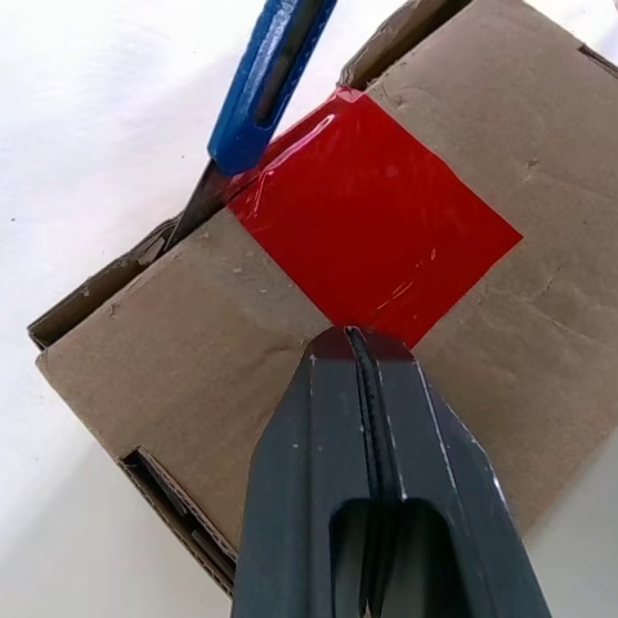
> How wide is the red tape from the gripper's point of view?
about 5.4 centimeters
